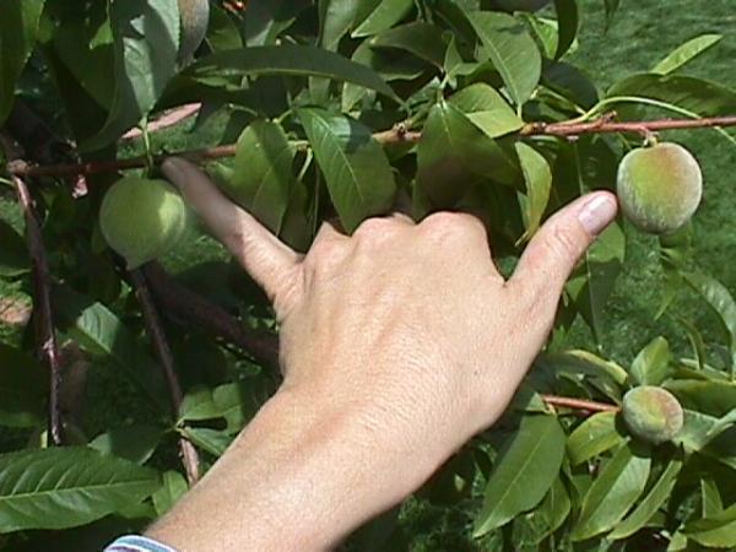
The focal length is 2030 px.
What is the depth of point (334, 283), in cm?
80.1
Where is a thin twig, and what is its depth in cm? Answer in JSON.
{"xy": [42, 309], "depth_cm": 88.3}
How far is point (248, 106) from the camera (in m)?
0.869
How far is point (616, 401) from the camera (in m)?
0.940
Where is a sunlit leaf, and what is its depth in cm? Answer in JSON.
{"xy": [282, 66], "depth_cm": 80.7}
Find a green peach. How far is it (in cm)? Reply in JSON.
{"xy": [659, 188], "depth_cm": 79.9}
